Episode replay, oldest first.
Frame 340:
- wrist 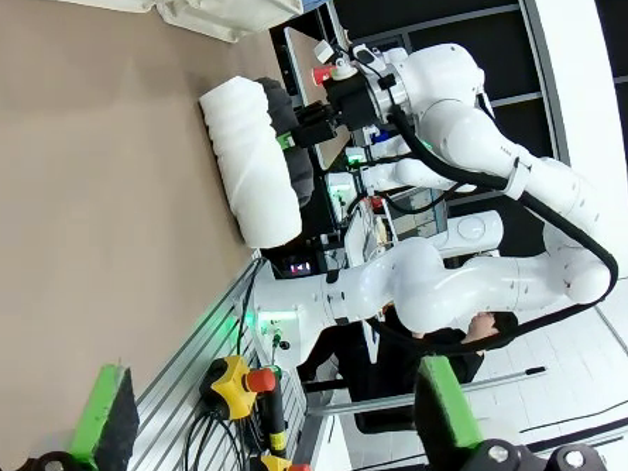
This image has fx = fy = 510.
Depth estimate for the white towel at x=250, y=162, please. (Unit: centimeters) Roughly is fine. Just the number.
60

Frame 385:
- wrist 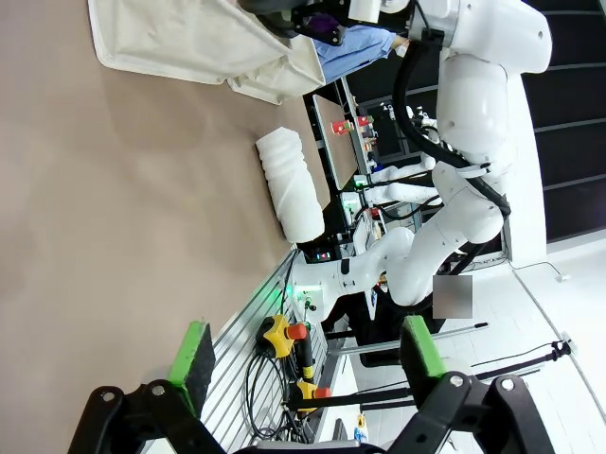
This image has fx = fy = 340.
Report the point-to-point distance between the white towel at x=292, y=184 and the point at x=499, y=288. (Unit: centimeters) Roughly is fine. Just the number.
397

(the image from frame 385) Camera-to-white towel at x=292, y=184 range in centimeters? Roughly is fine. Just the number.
61

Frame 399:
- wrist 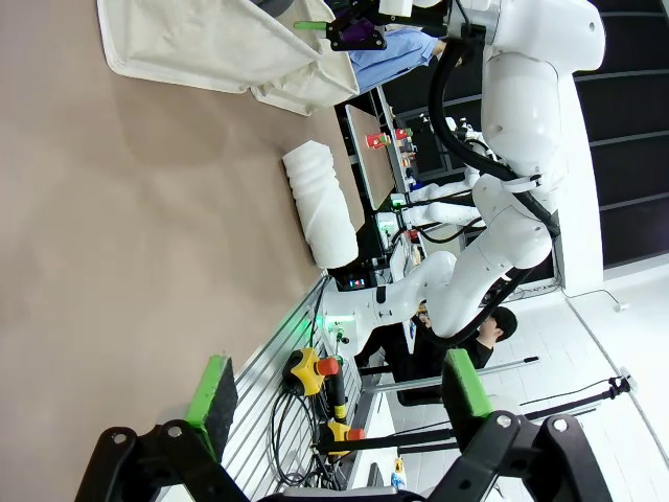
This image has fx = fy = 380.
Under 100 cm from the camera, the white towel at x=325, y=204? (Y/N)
Y

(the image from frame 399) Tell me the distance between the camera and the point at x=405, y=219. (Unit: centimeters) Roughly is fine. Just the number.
215

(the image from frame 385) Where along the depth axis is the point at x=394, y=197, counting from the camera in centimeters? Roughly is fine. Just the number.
205

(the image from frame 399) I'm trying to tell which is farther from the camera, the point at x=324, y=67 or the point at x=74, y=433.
point at x=324, y=67

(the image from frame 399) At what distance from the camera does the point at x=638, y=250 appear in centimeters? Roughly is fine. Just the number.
379

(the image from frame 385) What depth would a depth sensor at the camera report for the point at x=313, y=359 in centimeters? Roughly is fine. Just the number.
101

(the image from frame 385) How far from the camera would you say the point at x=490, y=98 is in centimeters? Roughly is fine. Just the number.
33

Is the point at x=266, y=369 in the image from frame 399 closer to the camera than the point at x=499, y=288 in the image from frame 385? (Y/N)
Y

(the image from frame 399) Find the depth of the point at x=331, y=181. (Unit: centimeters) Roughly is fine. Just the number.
62

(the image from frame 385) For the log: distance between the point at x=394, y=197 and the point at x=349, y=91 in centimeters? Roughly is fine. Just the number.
298

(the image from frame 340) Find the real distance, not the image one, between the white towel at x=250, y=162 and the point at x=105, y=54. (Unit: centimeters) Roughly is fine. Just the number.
23

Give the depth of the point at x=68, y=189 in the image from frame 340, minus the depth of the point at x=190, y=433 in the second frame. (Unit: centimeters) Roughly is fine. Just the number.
26

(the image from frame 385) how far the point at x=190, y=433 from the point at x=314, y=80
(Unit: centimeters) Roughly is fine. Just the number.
71

